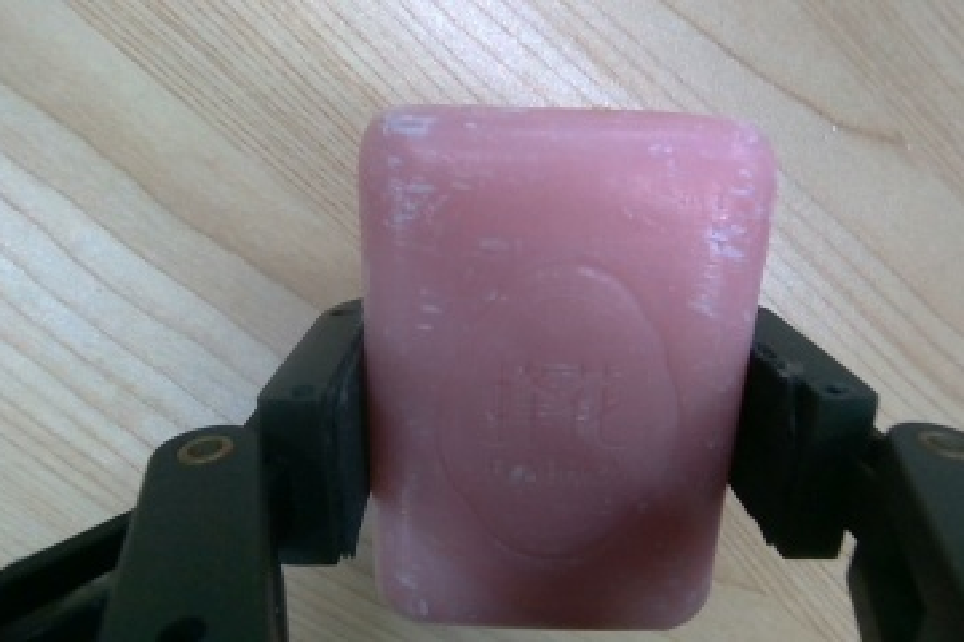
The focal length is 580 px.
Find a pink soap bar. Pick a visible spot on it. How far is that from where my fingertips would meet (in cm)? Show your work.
Where the fingertips would meet: pixel (553, 354), depth: about 11.2 cm
Pink soap bar: pixel (566, 226), depth: about 6.0 cm
Ahead = object depth - fingertip depth = 6.0 - 11.2 = -5.2 cm
Right of the fingertips: about -0.3 cm
Down from the fingertips: about -1.6 cm
Straight-line distance = sqrt(ahead^2 + right^2 + down^2) = sqrt((-5.2)^2 + (-0.3)^2 + (-1.6)^2) = 5.4 cm
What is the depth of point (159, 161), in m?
0.116
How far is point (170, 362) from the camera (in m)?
0.125
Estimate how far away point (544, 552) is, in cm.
7.1
